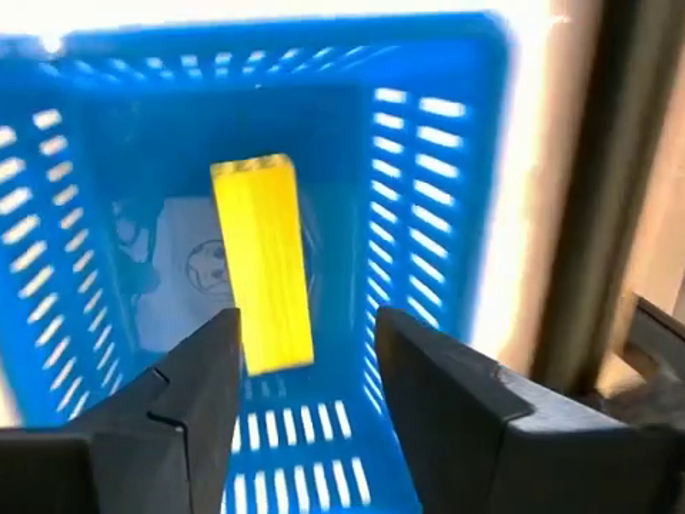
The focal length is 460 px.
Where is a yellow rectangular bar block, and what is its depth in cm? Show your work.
Pixel: (263, 264)
Opposite edges: (227, 271), (303, 258)
Span in pixels = √((303 − 227)² + (271 − 258)²) = 77 px
Actual span ≈ 2.4 cm
Depth = focal length × actual span ÷ span in pixels = 460 × 2.4 ÷ 77 = 14.3 cm
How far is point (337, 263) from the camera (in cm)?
16.9
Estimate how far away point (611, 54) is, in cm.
14.9
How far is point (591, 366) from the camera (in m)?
0.197
